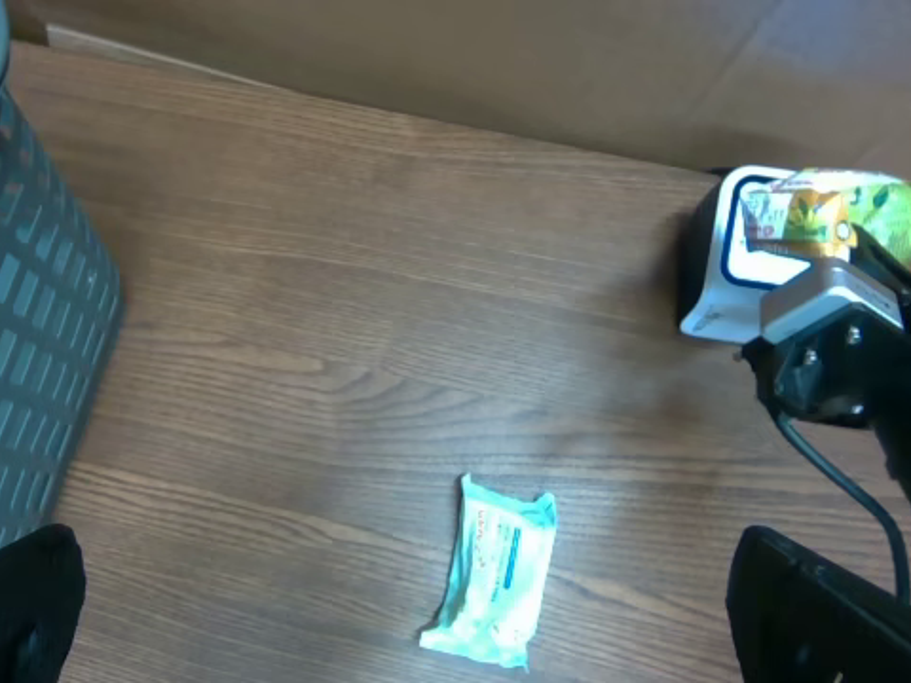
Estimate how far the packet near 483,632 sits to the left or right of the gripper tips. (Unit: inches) right: 2.4
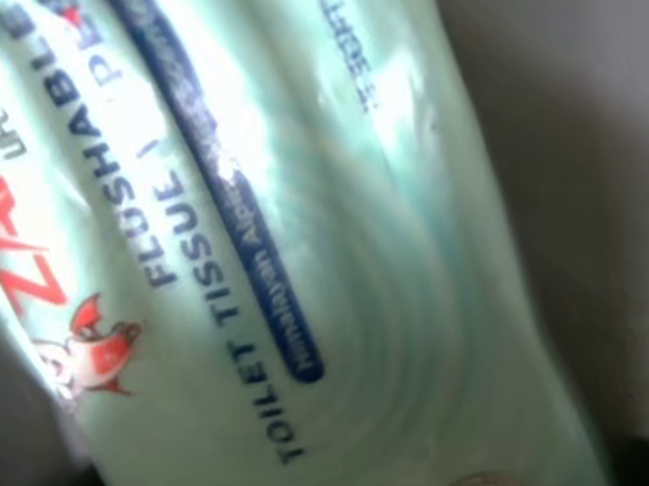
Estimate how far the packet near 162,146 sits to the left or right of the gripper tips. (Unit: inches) left: 0.8
